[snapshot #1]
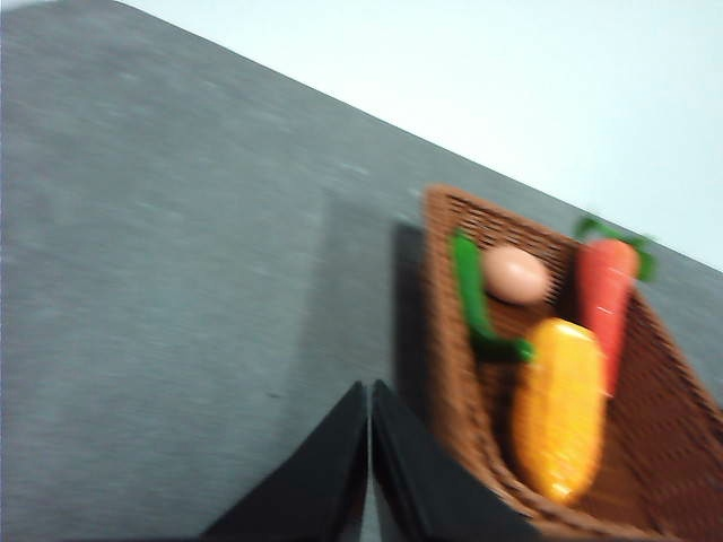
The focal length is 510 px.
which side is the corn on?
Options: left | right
right

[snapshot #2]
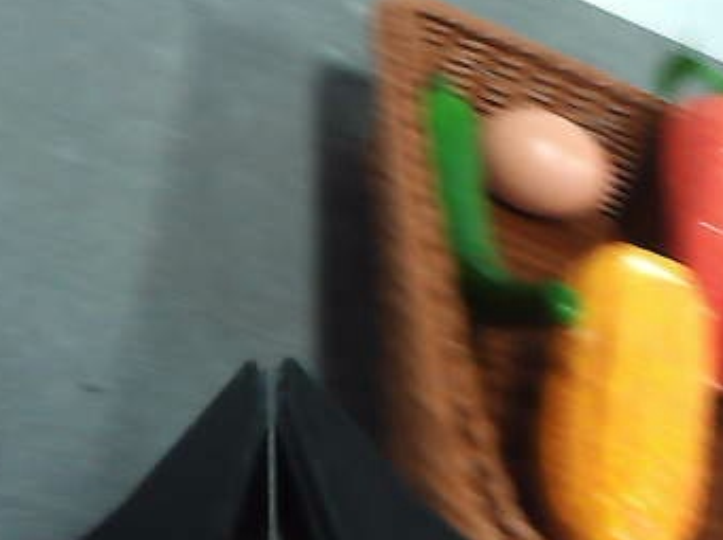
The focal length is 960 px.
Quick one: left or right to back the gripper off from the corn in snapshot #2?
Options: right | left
left

